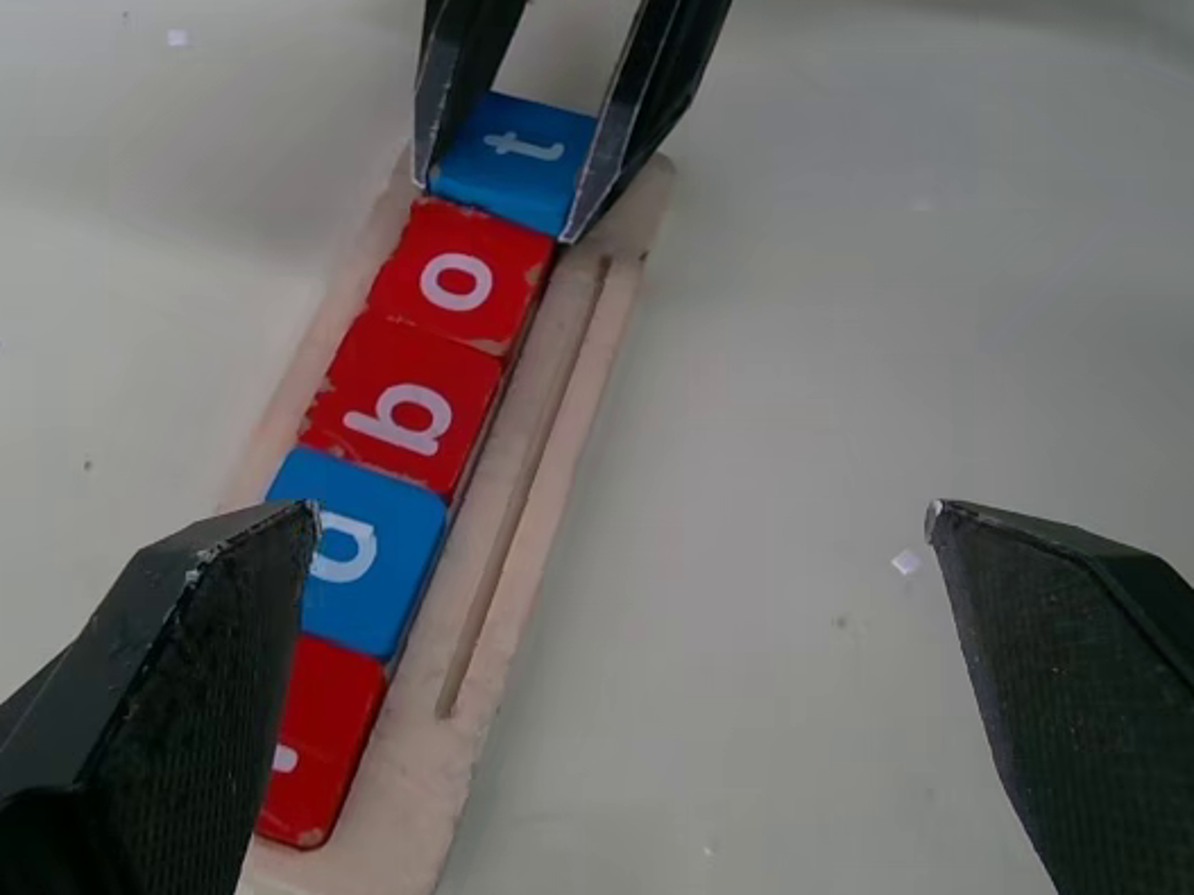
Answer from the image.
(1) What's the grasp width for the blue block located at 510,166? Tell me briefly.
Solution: That'd be about 0.027 m.
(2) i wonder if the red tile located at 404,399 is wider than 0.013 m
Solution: Yep.
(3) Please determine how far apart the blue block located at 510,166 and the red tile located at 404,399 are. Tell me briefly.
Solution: They're about 0.059 m apart.
